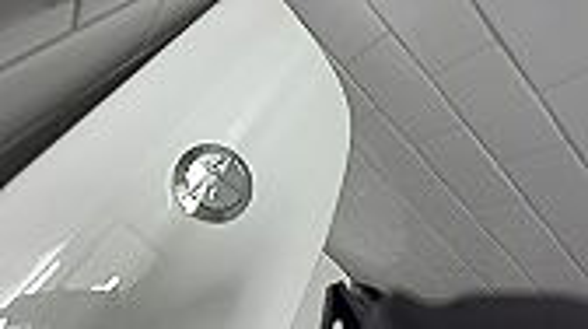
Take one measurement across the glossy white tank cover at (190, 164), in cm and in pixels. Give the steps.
Actual size ~ 23.2 cm
Opposite edges: (36, 164), (344, 164)
Apparent size = 344 - 36 = 308 px
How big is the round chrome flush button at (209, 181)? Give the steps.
Actual size ~ 5.7 cm
Opposite edges: (183, 155), (240, 212)
Apparent size = sqrt((240 - 183)**2 + (212 - 155)**2) = 81 px
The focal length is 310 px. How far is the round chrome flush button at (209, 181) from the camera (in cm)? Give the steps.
Depth = focal length * actual size / apparent size = 310 * 5.7 / 81 = 21.8 cm
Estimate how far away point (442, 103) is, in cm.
38.3
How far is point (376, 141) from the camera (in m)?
0.468
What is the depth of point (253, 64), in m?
0.276
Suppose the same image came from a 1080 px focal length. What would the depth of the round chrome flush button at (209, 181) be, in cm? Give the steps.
Depth = focal length * actual size / apparent size = 1080 * 5.7 / 81 = 76.0 cm
